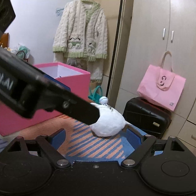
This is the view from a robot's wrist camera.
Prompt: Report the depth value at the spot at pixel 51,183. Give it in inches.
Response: I'd say 1.5 inches.

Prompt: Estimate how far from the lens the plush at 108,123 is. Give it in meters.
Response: It's roughly 0.227 meters from the lens.

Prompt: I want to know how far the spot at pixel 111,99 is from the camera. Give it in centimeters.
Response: That's 132.8 centimeters.

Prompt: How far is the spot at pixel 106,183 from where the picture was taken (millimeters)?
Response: Close to 39 millimeters.

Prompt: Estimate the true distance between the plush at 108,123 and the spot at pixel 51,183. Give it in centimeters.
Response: It's about 19.5 centimeters.

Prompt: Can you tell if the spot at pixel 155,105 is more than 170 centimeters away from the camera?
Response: No

